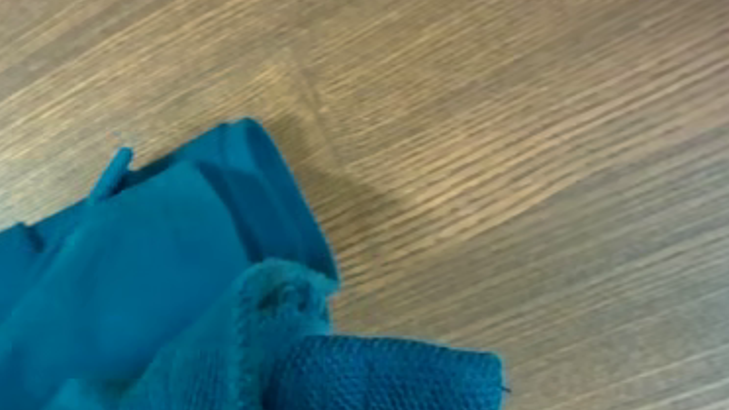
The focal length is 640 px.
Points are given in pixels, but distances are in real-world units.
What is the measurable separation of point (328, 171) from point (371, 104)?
30mm

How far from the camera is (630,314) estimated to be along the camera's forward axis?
227 millimetres

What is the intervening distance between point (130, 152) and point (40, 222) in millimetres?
52

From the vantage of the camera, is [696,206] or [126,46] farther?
[126,46]

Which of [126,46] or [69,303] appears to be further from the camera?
[126,46]

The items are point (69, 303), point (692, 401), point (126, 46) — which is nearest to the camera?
point (692, 401)

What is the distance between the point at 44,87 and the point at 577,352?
243 mm

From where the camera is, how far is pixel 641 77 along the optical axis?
0.239m

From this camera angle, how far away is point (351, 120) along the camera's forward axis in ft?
0.820

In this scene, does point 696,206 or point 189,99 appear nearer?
point 696,206

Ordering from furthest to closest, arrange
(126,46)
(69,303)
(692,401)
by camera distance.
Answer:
(126,46), (69,303), (692,401)

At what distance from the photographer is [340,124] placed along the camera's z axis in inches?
9.85

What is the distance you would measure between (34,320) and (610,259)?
0.219 meters

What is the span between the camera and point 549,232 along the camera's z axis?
0.770 feet

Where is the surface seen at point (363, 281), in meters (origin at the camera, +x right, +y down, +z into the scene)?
(-0.001, 0.029, 0.239)

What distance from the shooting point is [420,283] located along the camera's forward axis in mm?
237

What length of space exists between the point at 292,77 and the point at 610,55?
0.115m

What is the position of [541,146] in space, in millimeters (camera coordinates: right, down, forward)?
(61, -21, 240)

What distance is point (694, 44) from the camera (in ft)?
0.785

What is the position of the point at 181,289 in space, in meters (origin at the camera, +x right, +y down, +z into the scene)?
(-0.071, 0.033, 0.237)

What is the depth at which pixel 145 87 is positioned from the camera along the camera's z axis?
0.865 ft

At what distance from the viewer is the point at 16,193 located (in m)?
0.264

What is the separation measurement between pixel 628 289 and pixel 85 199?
0.210 meters
